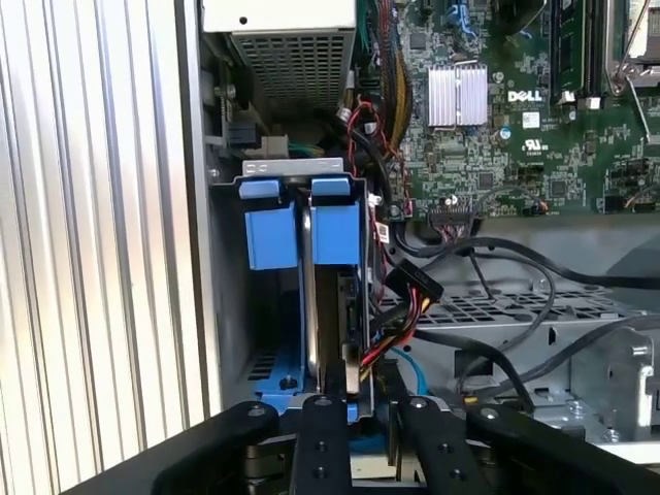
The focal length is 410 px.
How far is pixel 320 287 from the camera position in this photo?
0.625 feet

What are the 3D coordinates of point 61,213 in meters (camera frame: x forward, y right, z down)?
(0.329, -0.218, -0.032)

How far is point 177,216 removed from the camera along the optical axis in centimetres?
33.2

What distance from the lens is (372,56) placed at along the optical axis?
0.298m

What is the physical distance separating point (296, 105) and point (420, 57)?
107 mm

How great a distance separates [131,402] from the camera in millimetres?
342

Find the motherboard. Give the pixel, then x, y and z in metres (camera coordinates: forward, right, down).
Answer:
(496,133), at (0.315, 0.130, -0.093)

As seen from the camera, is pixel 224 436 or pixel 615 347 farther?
pixel 615 347

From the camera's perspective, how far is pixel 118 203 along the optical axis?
0.330 m

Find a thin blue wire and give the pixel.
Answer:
(420,380)

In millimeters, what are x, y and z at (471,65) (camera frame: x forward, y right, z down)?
(304, 107, -141)

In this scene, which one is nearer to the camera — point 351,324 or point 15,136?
point 351,324

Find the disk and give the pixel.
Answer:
(335, 298)

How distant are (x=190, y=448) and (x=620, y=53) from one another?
15.37 inches

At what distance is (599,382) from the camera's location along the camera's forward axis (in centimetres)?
22.3

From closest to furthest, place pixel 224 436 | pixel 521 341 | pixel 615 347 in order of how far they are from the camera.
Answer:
pixel 224 436 < pixel 615 347 < pixel 521 341

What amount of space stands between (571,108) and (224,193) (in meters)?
0.280

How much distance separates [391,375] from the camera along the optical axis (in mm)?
137

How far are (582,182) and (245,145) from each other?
0.272 metres

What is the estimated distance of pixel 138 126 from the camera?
32.5cm
